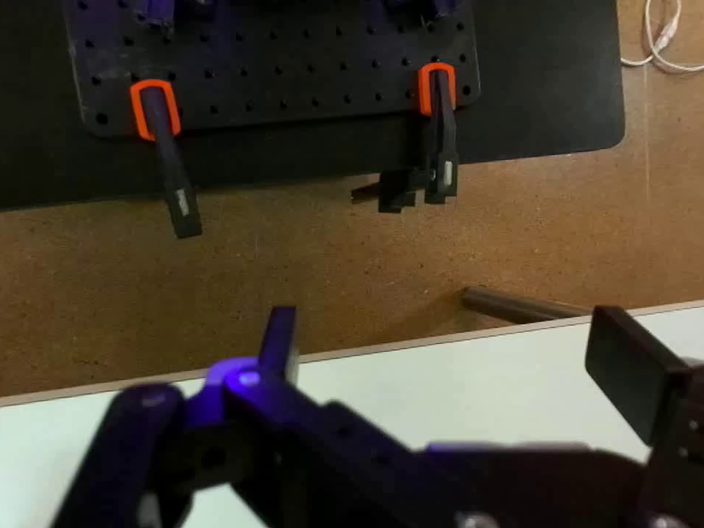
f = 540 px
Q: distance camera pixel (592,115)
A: Roughly 53 centimeters.
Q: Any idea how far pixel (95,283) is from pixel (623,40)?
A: Close to 155 centimeters.
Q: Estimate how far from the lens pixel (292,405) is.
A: That's 10 centimeters.
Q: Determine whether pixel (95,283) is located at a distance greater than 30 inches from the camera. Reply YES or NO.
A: YES
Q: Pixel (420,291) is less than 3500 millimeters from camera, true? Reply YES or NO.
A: YES
